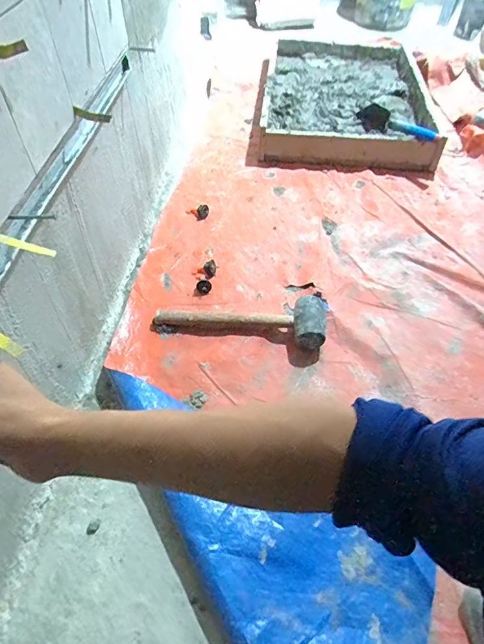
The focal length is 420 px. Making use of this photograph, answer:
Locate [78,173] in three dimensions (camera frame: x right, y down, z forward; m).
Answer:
(-0.265, -0.240, 0.682)

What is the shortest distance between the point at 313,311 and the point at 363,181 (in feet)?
1.987

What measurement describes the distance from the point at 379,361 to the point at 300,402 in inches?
22.31

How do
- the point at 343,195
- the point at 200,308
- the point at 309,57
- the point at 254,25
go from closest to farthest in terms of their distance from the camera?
the point at 200,308, the point at 343,195, the point at 309,57, the point at 254,25

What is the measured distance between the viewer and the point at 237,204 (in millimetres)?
1151

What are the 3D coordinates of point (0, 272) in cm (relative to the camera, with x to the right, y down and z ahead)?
(-27.1, -5.6, 47.2)

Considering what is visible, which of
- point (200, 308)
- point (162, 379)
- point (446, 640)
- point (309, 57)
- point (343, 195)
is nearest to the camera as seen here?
point (446, 640)

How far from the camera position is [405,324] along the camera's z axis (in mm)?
899

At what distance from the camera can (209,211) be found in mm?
1116

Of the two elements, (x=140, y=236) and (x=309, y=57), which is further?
(x=309, y=57)

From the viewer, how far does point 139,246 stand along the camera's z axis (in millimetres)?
994

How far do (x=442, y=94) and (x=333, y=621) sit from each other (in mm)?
1786

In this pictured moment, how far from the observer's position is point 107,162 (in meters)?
0.795

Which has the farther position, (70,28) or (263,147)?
(263,147)

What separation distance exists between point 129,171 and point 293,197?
482mm

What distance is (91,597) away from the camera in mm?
572

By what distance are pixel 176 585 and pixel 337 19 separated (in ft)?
7.867

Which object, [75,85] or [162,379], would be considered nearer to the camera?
[75,85]

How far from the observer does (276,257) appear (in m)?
1.024

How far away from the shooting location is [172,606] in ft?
1.855

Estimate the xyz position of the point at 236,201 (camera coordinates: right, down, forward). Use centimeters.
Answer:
(-1.5, -33.3, 115.8)

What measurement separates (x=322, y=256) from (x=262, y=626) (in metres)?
0.756

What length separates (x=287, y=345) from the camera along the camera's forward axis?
2.754ft
